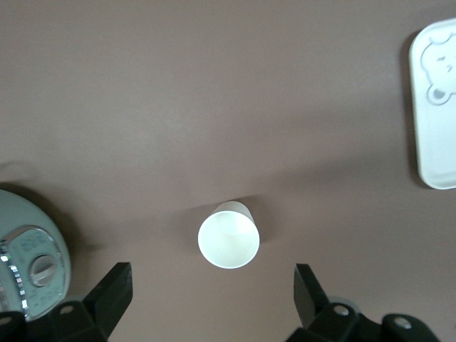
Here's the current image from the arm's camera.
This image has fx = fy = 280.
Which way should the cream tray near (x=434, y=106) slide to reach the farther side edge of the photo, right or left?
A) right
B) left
B)
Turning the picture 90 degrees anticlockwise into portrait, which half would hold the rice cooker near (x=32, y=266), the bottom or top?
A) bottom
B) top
A)
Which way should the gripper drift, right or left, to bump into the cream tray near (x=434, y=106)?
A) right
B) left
A)
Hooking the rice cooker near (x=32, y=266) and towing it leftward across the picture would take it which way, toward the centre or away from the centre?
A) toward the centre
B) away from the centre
B)
